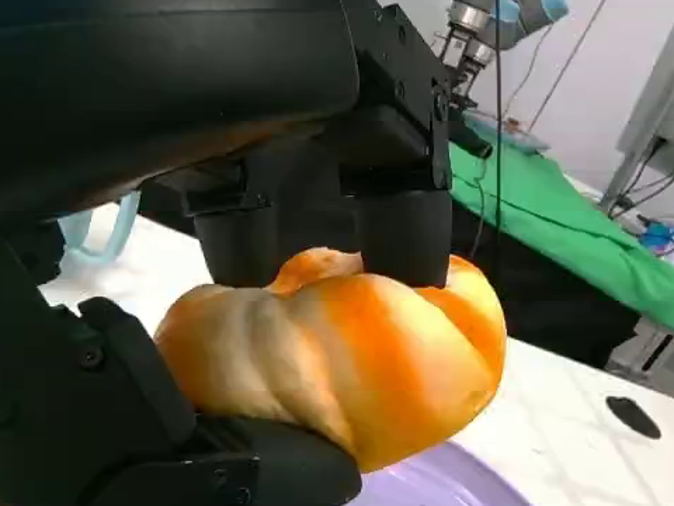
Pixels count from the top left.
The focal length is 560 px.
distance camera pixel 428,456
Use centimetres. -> 32
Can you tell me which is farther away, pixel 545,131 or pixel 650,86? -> pixel 545,131
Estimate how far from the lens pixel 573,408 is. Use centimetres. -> 49
